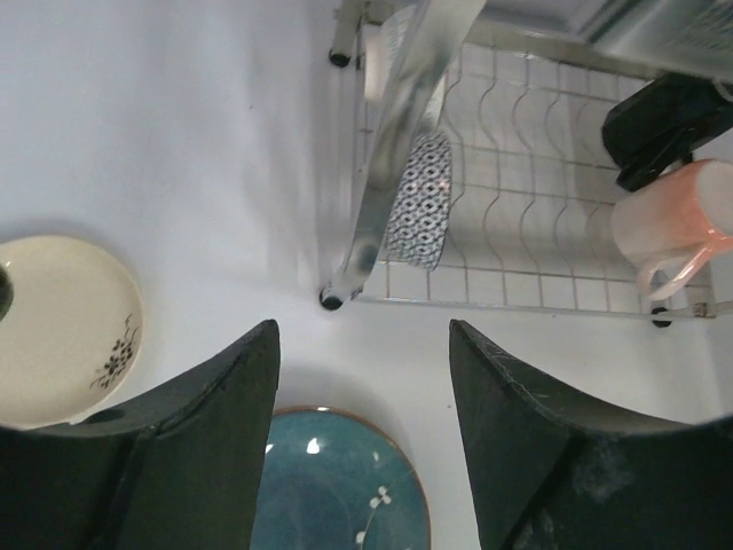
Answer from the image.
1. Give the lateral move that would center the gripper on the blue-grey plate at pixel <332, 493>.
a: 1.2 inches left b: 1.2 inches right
a
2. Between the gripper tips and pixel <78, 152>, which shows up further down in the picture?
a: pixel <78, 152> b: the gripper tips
b
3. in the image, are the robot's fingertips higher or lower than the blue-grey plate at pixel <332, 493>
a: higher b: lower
a
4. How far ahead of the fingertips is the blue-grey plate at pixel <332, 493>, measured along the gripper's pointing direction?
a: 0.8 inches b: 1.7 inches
a
